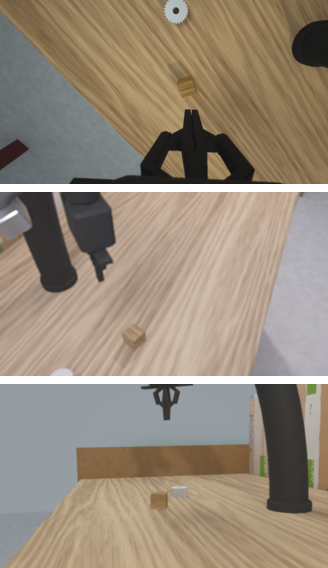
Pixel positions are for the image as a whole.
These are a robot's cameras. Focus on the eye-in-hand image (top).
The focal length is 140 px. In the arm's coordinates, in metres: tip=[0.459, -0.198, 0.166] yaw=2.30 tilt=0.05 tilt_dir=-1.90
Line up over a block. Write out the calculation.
Block: pixel (186, 86)
Where the gripper would land: (188, 68)
Offset right in the image ≈ -0.004 m
Offset up in the image ≈ -0.031 m
Image right, in the arm's axes = (cos(yaw), sin(yaw)) = (cos(2.30), sin(2.30)) = (-0.666, 0.746)
Image up, in the arm's axes = (-sin(yaw), cos(yaw)) = (-0.746, -0.666)
Move = offset right × image right + offset up × image up = -0.004 × (-0.666, 0.746) + (-0.031) × (-0.746, -0.666) = (0.026, 0.018) m
Target = tip + move = (0.459, -0.198) + (0.026, 0.018) = (0.485, -0.180) m
Length of the move = √(0.026² + 0.018²) = 0.032 m
Lined up before the move (within 0.02 m)? 0.032 ≥ 0.02, so no
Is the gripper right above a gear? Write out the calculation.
Gear: pixel (175, 5)
Where the gripper would land: (188, 68)
Offset right in the image ≈ -0.029 m
Offset up in the image ≈ 0.125 m
Image right, in the arm's axes = (cos(yaw), sin(yaw)) = (cos(2.30), sin(2.30)) = (-0.666, 0.746)
Image up, in the arm's axes = (-sin(yaw), cos(yaw)) = (-0.746, -0.666)
Move = offset right × image right + offset up × image up = -0.029 × (-0.666, 0.746) + 0.125 × (-0.746, -0.666) = (-0.074, -0.105) m
Target = tip + move = (0.459, -0.198) + (-0.074, -0.105) = (0.385, -0.303) m
Length of the move = √((-0.074)² + (-0.105)²) = 0.128 m
Lined up (within 0.02 m)? 0.128 ≥ 0.02, so no
